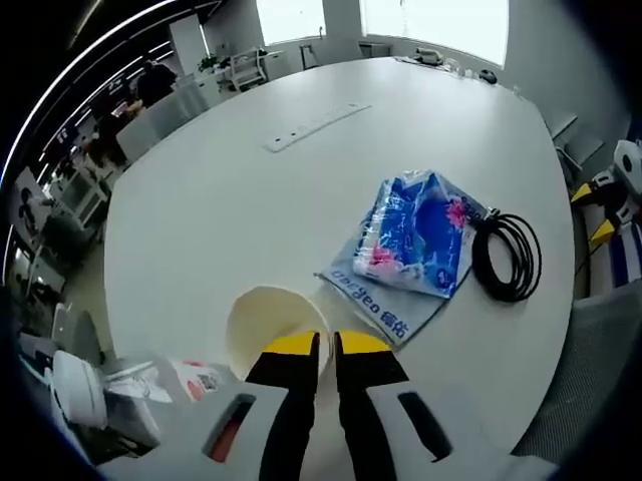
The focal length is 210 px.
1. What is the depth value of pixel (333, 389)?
15.4 cm
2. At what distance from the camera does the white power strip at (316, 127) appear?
40.2 cm
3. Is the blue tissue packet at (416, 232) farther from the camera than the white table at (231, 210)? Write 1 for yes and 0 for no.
0
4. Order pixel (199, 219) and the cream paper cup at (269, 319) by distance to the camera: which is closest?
The cream paper cup at (269, 319)
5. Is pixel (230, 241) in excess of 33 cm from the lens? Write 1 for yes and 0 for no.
0
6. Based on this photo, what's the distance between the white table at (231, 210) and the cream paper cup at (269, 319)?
21.5 cm
